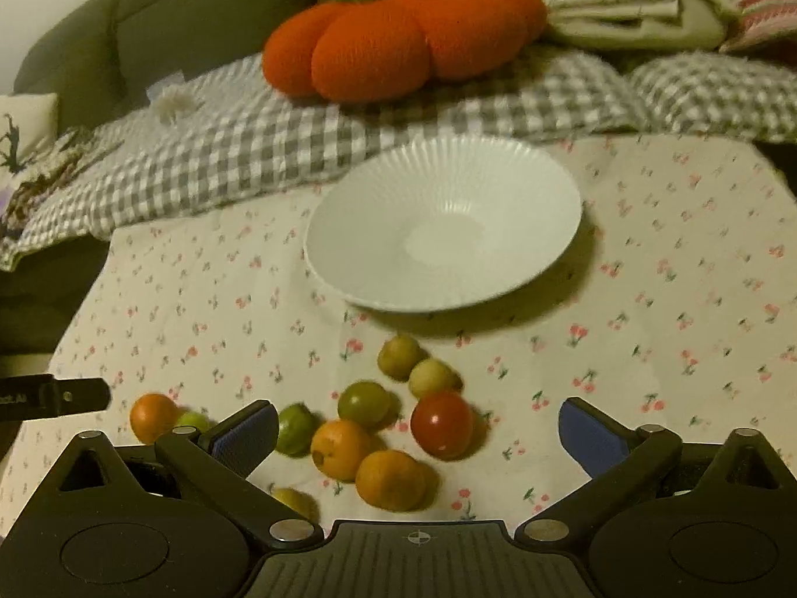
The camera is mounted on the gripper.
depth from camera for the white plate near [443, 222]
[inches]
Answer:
Its depth is about 14.4 in.
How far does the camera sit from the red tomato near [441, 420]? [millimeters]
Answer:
Roughly 221 mm.
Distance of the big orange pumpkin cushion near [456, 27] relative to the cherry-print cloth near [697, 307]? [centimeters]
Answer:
They're about 33.9 cm apart.
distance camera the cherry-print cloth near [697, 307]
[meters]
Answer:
Roughly 0.259 m.
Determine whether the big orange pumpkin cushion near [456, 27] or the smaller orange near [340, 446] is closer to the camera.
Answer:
The smaller orange, I think.
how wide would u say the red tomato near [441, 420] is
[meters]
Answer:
0.036 m, roughly.
